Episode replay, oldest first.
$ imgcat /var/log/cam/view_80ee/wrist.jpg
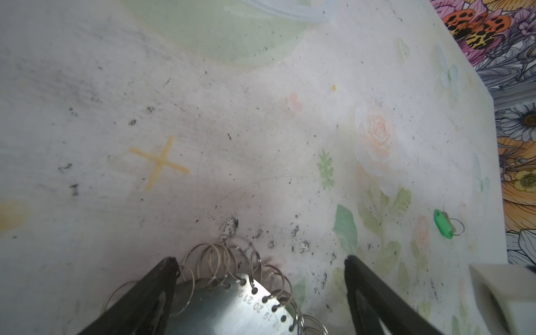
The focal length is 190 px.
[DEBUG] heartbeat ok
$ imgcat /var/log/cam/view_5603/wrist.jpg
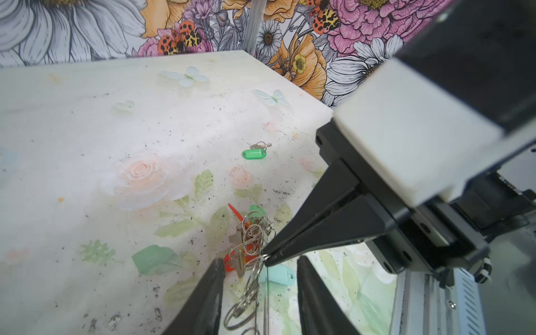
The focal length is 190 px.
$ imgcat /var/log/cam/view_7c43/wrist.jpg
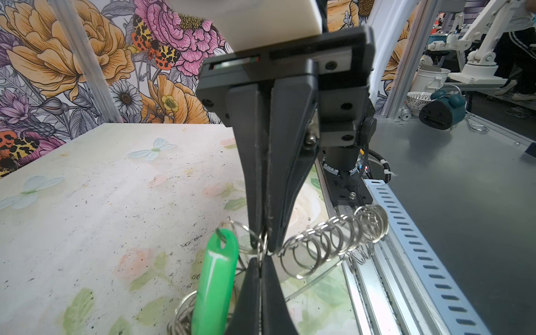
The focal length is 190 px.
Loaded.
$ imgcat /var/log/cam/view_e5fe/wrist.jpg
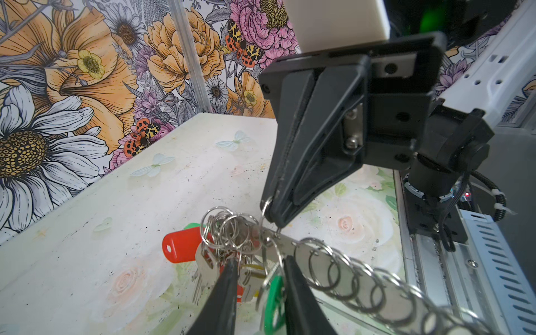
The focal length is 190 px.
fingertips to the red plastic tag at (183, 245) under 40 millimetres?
nope
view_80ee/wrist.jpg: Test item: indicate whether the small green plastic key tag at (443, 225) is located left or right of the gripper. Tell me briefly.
Right, I think.
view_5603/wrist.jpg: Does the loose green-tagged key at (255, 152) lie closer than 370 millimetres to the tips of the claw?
yep
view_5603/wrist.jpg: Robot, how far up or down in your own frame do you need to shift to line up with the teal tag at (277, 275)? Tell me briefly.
Approximately 143 millimetres down.
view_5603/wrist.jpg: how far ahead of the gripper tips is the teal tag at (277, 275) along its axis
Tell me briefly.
The teal tag at (277, 275) is 93 millimetres ahead.
